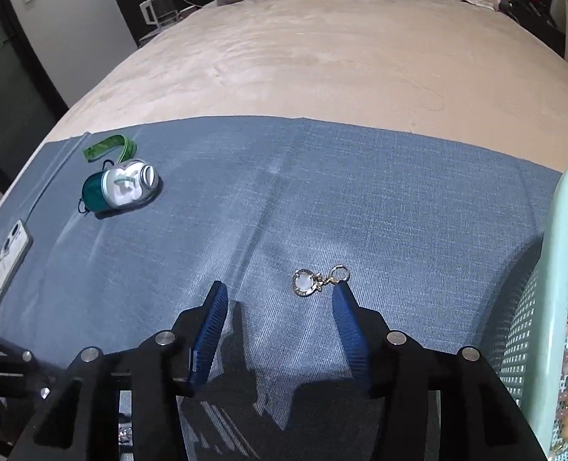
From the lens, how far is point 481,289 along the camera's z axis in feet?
0.37

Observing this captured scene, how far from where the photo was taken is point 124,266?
16.4cm

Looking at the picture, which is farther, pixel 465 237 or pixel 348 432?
pixel 465 237

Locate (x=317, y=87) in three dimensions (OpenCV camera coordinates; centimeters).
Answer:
(3.4, -14.2, 23.4)

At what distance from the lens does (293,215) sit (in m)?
0.16

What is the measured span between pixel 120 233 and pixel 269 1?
35.48 inches

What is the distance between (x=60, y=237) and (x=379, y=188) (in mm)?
294

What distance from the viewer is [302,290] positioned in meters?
0.14

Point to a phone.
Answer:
(3, 266)

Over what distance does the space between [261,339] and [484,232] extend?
14.5 cm

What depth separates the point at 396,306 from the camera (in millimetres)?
121

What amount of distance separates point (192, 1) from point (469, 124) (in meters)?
1.78

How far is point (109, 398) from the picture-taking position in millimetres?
50

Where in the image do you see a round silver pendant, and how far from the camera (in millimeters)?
(305, 283), 136 millimeters

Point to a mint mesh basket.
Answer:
[556, 236]

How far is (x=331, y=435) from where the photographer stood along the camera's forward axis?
0.307 ft

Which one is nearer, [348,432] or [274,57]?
[348,432]

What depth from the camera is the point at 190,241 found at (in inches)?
6.41

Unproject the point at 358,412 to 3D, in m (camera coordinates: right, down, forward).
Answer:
(0.035, 0.084, 0.098)

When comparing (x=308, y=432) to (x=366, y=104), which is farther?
(x=366, y=104)
